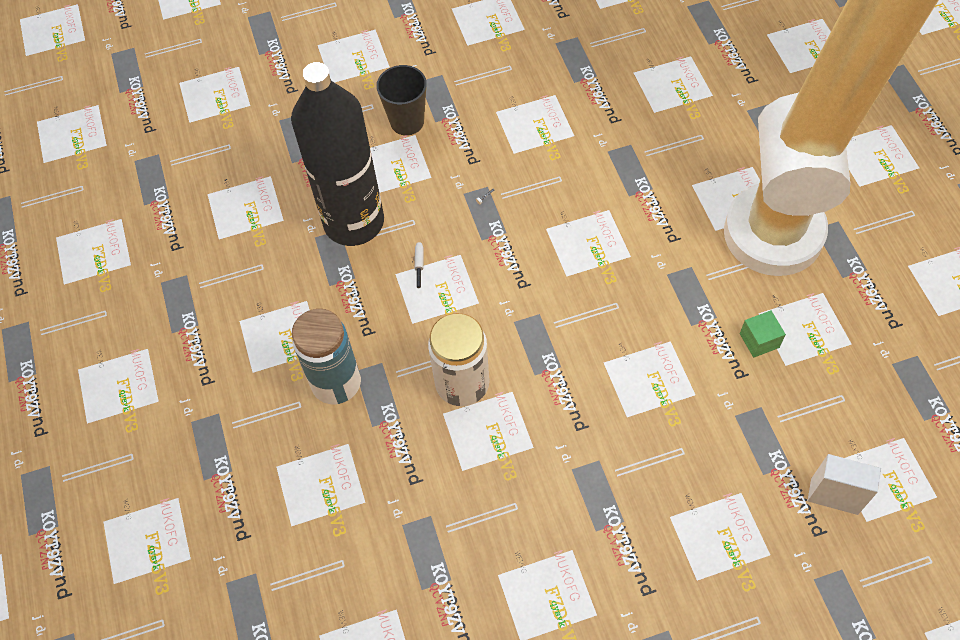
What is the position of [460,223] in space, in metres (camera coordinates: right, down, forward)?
(-0.028, -0.136, 1.521)

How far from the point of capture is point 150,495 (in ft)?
4.42

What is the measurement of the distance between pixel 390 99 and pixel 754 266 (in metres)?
0.58

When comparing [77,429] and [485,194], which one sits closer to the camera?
[77,429]

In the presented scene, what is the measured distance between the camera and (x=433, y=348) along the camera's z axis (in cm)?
128.1

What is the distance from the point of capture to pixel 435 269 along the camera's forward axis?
58.56 inches

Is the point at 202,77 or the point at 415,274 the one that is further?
the point at 202,77

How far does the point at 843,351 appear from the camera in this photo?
140.5cm

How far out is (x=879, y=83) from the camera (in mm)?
1159

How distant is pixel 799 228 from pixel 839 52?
32.0 centimetres

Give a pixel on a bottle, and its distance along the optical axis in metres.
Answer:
[337,158], 1.334 metres

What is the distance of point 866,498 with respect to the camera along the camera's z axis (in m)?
1.25

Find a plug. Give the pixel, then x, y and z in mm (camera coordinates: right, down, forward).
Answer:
(418, 263), at (-84, -77, 1479)

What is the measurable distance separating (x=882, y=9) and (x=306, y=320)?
2.340 ft

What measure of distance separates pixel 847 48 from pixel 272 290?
0.80 metres

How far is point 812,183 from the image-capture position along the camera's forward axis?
1288 millimetres

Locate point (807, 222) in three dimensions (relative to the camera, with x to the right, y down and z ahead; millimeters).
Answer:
(429, -128, 1412)

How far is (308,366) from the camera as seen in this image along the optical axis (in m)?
1.30
